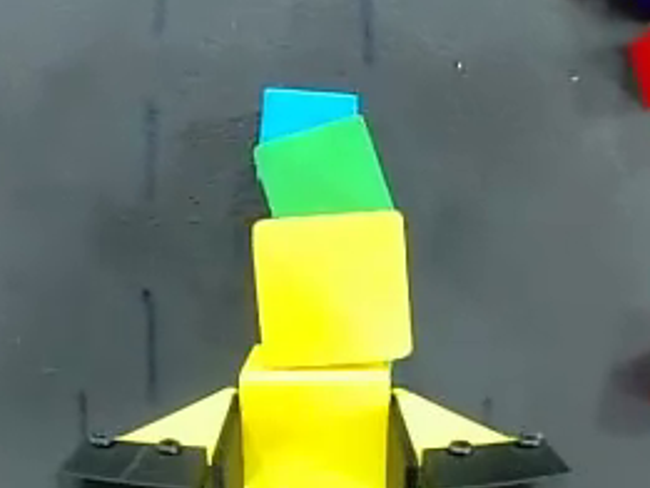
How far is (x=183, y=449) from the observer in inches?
3.15

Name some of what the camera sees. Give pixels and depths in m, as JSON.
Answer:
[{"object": "small yellow cube", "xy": [315, 419], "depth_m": 0.102}]

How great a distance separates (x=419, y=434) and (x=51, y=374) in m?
0.170

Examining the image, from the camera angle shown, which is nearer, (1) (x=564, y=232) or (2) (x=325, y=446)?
(2) (x=325, y=446)

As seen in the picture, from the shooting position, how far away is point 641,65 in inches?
7.27

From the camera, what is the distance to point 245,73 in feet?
0.625

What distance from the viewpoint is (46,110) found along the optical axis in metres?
0.191

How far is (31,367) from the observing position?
19.4 centimetres

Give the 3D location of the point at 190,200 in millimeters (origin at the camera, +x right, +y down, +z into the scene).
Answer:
(-50, -16, 192)

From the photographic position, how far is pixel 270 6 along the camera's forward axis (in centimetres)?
19.0

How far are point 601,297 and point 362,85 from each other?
0.128m

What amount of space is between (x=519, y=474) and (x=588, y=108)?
0.549 ft

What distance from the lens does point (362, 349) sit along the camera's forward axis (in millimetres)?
106

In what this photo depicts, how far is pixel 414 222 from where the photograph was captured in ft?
0.629

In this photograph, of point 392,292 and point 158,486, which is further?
point 392,292

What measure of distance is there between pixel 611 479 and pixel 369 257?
0.600 feet

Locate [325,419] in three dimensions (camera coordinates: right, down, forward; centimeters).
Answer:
(0.0, 3.5, 10.2)

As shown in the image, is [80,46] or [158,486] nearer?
[158,486]
